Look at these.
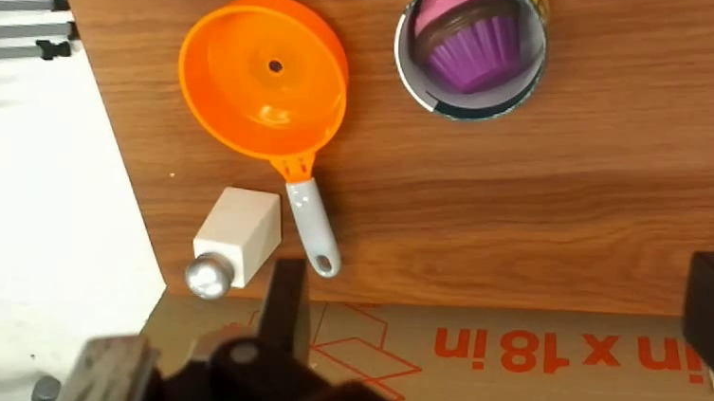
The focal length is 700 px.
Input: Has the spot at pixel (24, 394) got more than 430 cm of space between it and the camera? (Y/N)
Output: N
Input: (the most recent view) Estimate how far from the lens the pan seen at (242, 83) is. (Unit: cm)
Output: 39.1
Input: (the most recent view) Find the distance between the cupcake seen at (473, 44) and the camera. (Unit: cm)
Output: 29.8
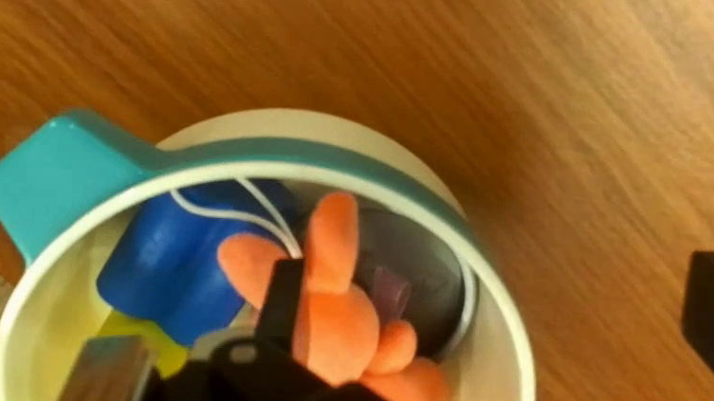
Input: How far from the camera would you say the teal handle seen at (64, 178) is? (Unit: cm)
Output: 15.3
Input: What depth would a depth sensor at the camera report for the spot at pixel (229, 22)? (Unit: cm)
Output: 19.1
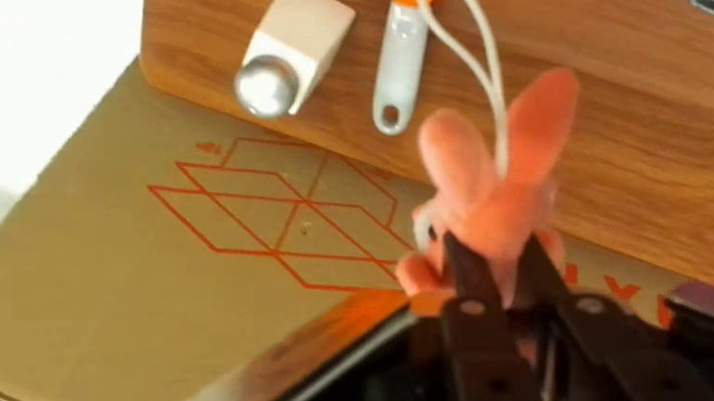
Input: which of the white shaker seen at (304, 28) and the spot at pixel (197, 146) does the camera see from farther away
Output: spot at pixel (197, 146)
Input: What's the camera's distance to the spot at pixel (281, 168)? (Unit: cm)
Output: 40.6
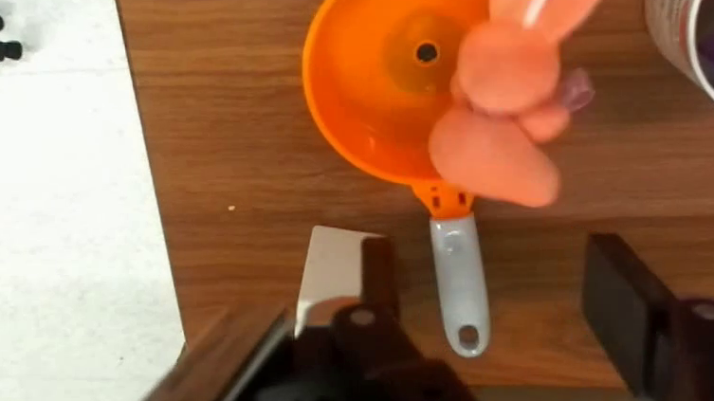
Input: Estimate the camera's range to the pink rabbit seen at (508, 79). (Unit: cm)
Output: 22.4
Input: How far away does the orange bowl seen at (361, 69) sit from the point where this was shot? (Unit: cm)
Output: 27.0
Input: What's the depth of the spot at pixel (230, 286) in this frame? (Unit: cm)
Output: 33.4
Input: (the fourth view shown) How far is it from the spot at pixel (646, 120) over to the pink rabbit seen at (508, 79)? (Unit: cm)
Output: 8.4
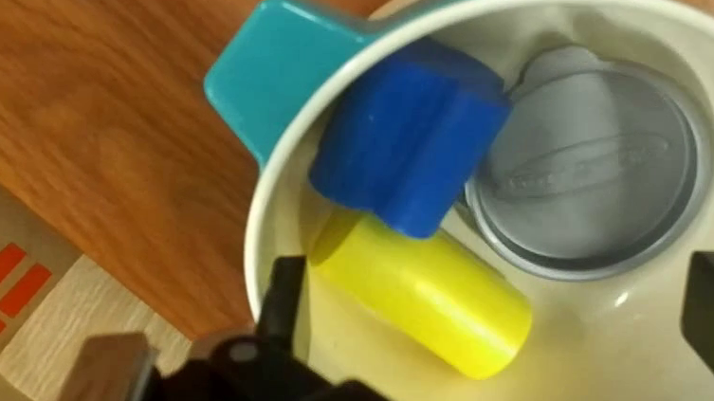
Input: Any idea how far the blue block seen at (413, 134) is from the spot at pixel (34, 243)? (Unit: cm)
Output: 16.0
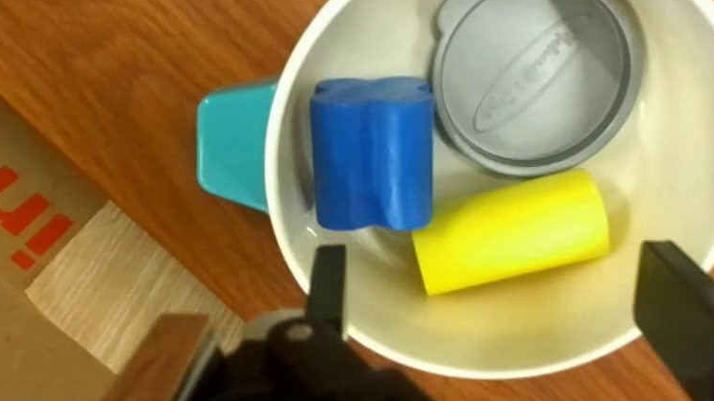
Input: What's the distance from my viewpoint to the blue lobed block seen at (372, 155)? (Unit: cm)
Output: 20.2
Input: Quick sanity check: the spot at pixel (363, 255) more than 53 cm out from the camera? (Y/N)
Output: N
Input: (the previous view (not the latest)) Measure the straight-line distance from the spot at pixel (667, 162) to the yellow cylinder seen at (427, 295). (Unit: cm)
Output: 7.7
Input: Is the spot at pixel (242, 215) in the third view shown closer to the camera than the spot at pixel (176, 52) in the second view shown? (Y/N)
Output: N
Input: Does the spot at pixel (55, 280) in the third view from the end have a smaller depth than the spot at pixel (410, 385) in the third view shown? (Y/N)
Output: N
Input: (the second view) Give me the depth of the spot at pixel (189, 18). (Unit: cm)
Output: 19.1
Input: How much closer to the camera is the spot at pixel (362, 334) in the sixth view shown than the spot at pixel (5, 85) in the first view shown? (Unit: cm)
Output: 116.9
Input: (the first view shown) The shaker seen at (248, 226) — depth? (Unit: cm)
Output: 39.8
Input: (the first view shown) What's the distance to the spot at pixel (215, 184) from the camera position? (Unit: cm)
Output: 44.2
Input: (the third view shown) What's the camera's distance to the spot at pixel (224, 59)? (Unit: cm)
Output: 36.4
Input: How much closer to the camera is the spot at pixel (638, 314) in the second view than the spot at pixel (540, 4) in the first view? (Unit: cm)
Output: 7.7
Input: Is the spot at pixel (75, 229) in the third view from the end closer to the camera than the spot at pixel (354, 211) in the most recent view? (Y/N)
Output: N
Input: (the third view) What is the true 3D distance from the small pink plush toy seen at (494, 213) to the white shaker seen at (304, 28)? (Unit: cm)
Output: 16.7
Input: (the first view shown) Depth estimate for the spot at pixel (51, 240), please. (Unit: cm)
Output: 154.8
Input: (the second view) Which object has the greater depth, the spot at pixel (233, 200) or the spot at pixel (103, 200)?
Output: spot at pixel (233, 200)
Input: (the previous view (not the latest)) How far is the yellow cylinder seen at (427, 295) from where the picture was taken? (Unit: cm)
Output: 18.7
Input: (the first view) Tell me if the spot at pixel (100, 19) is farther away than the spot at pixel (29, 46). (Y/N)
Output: N
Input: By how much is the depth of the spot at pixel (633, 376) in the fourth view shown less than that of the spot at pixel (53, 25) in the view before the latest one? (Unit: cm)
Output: 5.8
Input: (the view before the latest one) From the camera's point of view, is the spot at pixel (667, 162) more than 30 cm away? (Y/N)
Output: N
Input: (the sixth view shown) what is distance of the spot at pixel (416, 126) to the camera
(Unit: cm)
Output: 20.0
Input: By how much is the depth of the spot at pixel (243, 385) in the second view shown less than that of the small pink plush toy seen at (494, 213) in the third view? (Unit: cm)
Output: 5.3
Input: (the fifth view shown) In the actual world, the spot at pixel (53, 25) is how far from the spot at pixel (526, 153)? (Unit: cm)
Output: 13.8
